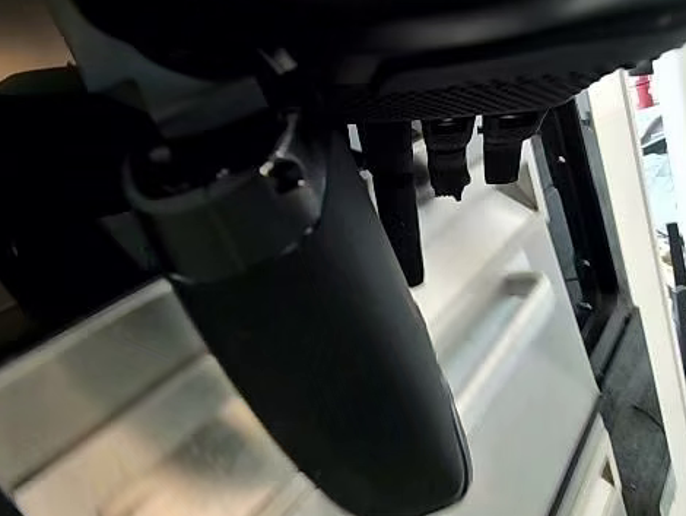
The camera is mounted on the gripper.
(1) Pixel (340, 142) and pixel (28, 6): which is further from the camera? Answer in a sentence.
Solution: That's pixel (28, 6).
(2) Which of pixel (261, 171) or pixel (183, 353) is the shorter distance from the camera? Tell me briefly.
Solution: Pixel (261, 171), it seems.
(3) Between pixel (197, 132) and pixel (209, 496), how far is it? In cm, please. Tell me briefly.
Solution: 11.9 cm
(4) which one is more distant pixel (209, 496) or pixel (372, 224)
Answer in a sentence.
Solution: Pixel (209, 496) is further.
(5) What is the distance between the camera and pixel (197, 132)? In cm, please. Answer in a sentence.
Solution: It's roughly 6.1 cm from the lens.
